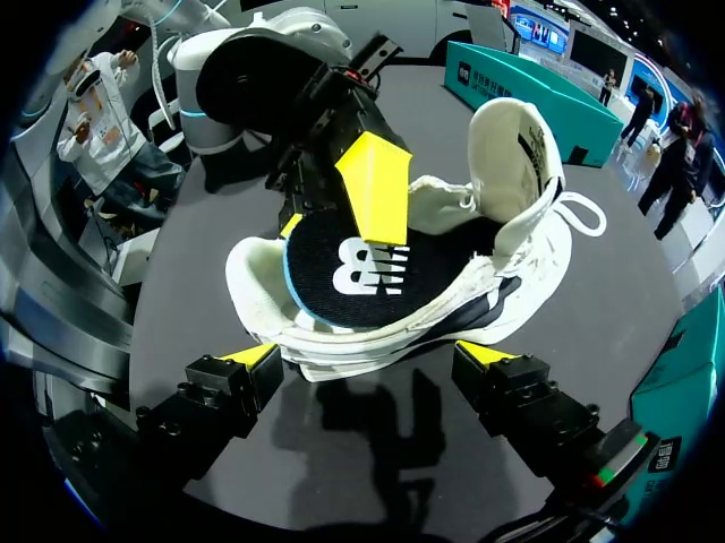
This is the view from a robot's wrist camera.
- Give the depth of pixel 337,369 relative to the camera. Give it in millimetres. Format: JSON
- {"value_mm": 166}
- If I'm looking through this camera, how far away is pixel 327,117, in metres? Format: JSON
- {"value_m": 0.110}
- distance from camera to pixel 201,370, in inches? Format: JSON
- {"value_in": 2.4}
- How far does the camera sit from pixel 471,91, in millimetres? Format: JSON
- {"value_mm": 387}
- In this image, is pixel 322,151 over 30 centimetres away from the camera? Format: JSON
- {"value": false}
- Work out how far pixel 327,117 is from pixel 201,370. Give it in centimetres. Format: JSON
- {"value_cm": 12.9}
